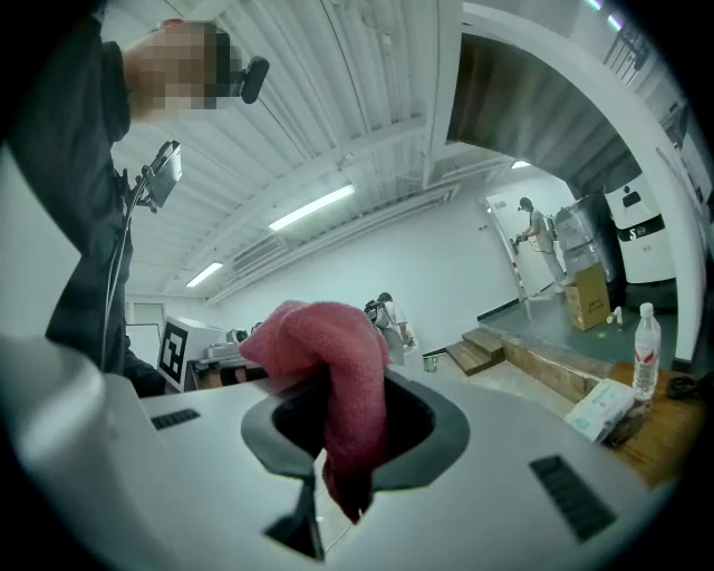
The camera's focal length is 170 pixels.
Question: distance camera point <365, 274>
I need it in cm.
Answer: approximately 306.5 cm

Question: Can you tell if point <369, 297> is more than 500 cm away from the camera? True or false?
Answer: false

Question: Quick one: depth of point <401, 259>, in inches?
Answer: approximately 115.7 in

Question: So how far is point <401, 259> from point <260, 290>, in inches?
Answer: approximately 122.4 in

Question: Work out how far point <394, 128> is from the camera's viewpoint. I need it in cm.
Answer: approximately 145.5 cm

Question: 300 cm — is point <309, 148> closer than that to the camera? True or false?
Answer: true

